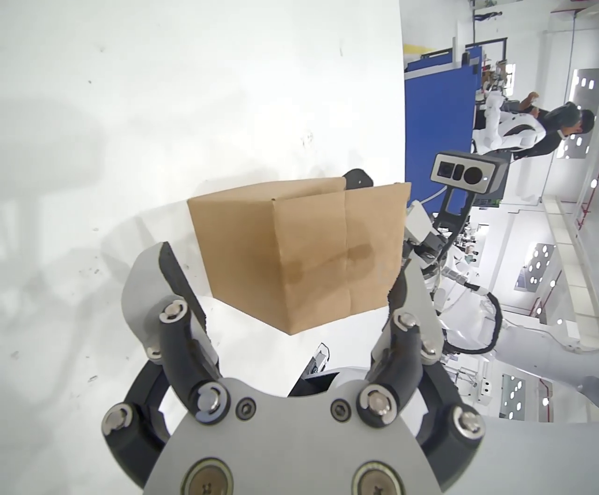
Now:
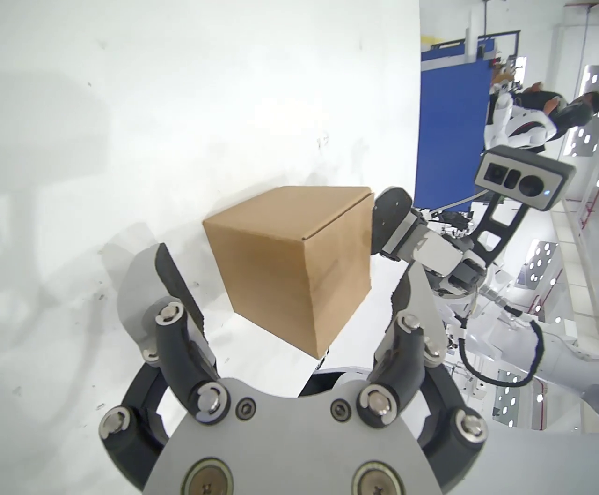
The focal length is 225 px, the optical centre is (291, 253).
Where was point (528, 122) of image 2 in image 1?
[517, 125]
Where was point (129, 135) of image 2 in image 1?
[123, 126]
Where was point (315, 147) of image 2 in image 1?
[299, 144]
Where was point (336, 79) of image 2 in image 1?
[318, 82]
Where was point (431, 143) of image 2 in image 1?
[421, 147]
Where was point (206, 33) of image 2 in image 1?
[192, 39]
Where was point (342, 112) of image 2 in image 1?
[325, 113]
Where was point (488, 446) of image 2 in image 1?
[486, 442]
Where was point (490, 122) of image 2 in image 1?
[479, 126]
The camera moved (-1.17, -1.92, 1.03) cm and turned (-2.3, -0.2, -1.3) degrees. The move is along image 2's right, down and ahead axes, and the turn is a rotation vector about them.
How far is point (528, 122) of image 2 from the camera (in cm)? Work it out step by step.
Match in image 1: (517, 125)
Lens distortion: too large to triangulate
Depth ≈ 158.3 cm
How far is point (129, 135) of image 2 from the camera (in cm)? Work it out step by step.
Match in image 1: (123, 126)
Lens distortion: too large to triangulate
Depth ≈ 10.4 cm
